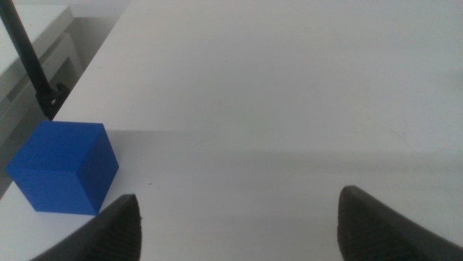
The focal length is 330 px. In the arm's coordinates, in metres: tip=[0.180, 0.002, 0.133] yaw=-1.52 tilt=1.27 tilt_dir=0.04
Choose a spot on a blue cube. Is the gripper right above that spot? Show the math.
Blue cube: pixel (64, 168)
Spot straight below the gripper: below the image
Error right in the image ≈ -0.112 m
Error up in the image ≈ 0.079 m
Image right, in the arm's axes = (cos(yaw), sin(yaw)) = (cos(-1.52), sin(-1.52)) = (0.051, -0.999)
Image up, in the arm's axes = (-sin(yaw), cos(yaw)) = (0.999, 0.051)
Move = error right × image right + error up × image up = -0.112 × (0.051, -0.999) + 0.079 × (0.999, 0.051) = (0.073, 0.116) m
New position = tip + move = (0.180, 0.002) + (0.073, 0.116) = (0.253, 0.118) m
Length of the move = √(0.073² + 0.116²) = 0.137 m
Lined up (within 0.02 m)? 0.137 ≥ 0.02, so no
